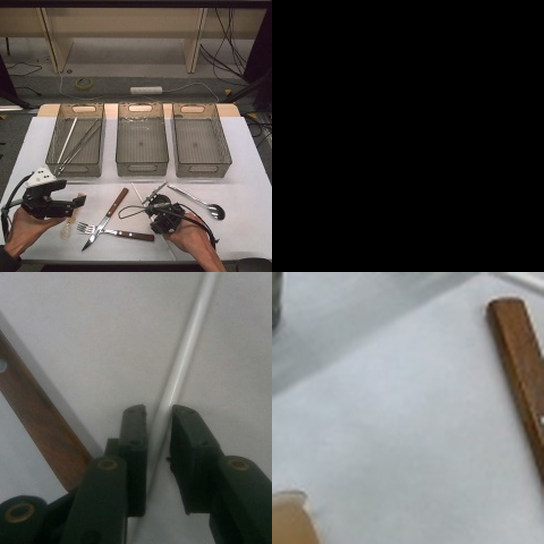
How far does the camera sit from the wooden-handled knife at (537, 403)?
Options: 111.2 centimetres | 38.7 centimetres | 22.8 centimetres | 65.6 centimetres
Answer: 22.8 centimetres
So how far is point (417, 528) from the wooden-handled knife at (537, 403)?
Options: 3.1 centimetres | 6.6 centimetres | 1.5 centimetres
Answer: 6.6 centimetres
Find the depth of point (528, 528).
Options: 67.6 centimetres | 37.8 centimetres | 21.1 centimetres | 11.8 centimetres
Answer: 21.1 centimetres
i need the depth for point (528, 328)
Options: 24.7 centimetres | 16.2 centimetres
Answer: 24.7 centimetres
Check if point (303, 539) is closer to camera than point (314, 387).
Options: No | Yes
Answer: Yes
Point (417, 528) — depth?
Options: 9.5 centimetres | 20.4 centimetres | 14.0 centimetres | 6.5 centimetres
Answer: 20.4 centimetres
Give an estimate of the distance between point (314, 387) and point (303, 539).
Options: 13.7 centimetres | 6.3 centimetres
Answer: 6.3 centimetres
